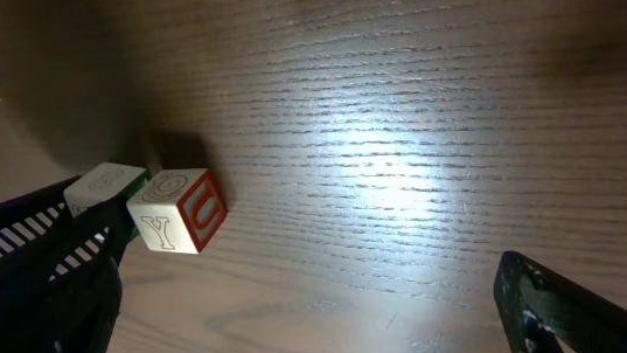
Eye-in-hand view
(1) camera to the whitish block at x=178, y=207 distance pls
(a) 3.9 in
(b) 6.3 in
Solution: (b) 6.3 in
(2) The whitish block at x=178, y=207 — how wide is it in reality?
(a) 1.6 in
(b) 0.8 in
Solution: (a) 1.6 in
